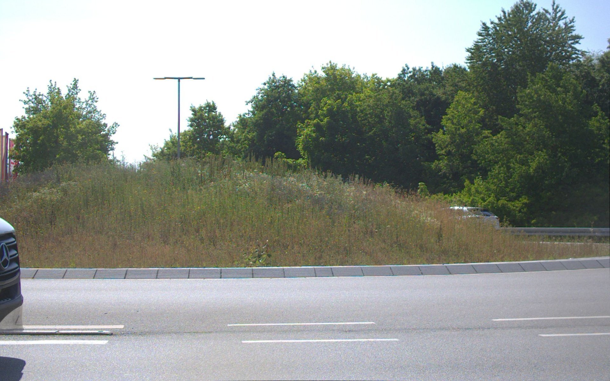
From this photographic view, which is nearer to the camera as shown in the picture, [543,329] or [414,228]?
[543,329]

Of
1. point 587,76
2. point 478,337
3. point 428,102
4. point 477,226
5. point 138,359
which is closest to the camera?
point 138,359

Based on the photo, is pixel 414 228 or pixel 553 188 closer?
pixel 414 228

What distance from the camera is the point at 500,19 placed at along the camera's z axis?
7470 cm

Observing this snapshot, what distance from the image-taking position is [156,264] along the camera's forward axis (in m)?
21.9

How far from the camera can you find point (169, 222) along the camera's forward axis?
24932 millimetres

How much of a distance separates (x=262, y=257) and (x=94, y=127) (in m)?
60.3

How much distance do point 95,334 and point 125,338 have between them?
328mm

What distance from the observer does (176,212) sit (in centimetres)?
2602

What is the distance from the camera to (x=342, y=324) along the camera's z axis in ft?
38.7

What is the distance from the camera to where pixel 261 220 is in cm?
2484

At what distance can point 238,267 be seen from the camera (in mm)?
18913

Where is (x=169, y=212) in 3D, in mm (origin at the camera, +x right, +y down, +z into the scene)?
(-3158, 620, 25812)

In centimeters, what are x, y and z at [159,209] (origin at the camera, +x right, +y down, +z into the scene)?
(-349, 56, 2635)

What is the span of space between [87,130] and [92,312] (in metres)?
67.3

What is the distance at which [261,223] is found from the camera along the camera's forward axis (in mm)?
24752

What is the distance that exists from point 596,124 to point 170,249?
38.4 m

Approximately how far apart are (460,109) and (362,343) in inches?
2301

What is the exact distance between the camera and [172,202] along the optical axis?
26.7m

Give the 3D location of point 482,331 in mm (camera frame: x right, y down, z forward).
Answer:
(1863, 1496, 11306)

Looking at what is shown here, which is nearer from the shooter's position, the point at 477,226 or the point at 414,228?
the point at 414,228

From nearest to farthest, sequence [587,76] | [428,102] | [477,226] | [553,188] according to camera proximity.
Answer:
1. [477,226]
2. [553,188]
3. [587,76]
4. [428,102]

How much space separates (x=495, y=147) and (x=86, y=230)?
3711 cm
